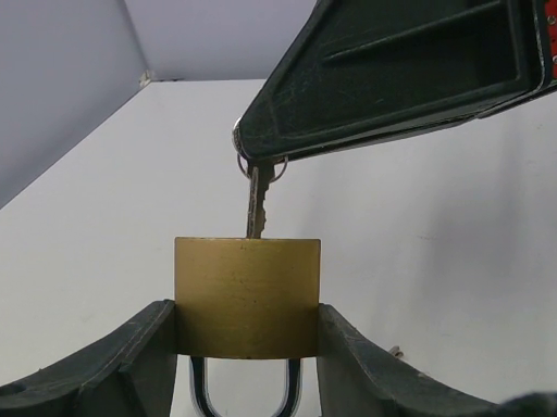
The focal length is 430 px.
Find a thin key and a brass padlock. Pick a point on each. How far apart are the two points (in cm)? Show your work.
Thin key: pixel (261, 173), depth ≈ 13.8 cm
Brass padlock: pixel (247, 292), depth ≈ 13.6 cm
Difference in the image plane ≈ 3.9 cm
Depth difference = 13.8 - 13.6 = 0.2 cm
Distance = √(difference in the image plane² + depth difference²) = √(3.9² + 0.2²) = 3.9 cm
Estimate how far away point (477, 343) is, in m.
0.27
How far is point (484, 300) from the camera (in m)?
0.29
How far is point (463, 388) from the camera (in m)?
0.25
